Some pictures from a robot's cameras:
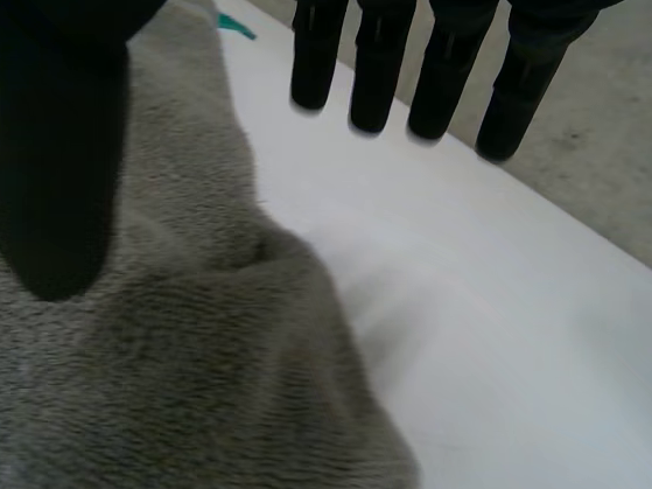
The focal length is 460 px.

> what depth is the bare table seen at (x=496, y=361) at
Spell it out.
Twenty-eight centimetres
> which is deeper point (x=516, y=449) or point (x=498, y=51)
Point (x=498, y=51)
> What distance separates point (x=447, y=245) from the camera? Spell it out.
Thirty-six centimetres
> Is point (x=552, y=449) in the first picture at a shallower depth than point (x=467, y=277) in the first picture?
Yep
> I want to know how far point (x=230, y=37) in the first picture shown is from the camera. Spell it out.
Fifty-four centimetres
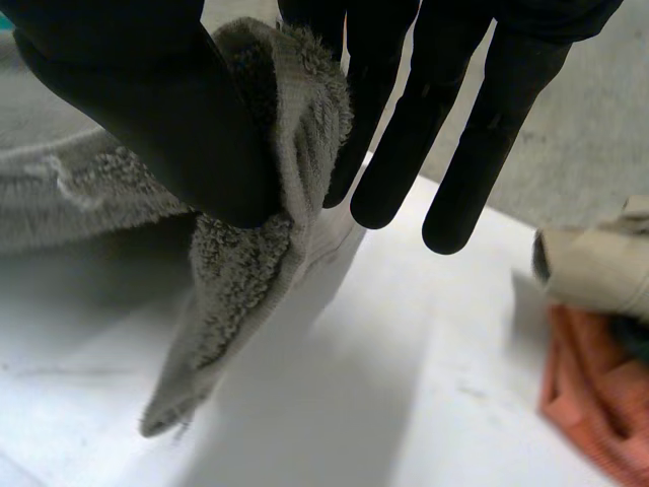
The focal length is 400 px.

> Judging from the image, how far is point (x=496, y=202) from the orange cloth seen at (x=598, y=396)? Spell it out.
Thirty-eight centimetres
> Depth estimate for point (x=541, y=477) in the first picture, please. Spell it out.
Twenty-two centimetres
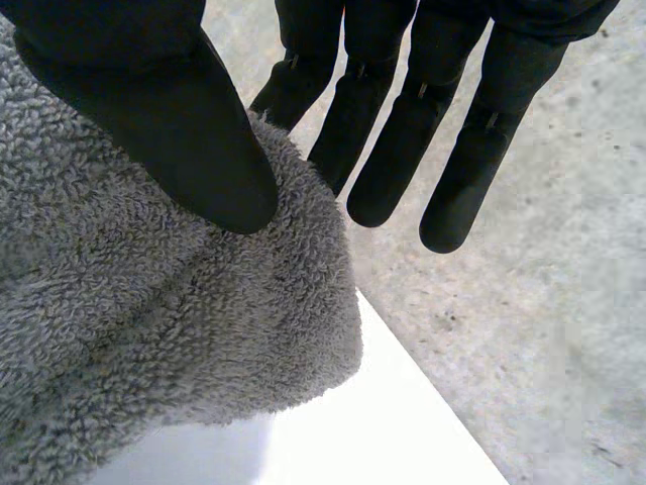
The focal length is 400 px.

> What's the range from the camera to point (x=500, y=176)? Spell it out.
Forty-nine centimetres
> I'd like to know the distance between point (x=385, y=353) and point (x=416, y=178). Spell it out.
Twenty-four centimetres
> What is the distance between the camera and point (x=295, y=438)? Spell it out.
Twenty-eight centimetres
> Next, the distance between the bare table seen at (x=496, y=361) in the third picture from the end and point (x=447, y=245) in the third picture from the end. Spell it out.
Eleven centimetres
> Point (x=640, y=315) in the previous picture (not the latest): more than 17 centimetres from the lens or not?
Yep
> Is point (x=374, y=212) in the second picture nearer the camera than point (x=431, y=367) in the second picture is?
Yep
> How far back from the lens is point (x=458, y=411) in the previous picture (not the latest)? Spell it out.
Twenty-three centimetres
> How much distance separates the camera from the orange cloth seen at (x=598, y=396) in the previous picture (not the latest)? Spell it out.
Twenty-four centimetres
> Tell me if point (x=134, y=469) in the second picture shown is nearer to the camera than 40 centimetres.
Yep
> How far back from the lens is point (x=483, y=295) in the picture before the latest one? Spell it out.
Thirty-four centimetres
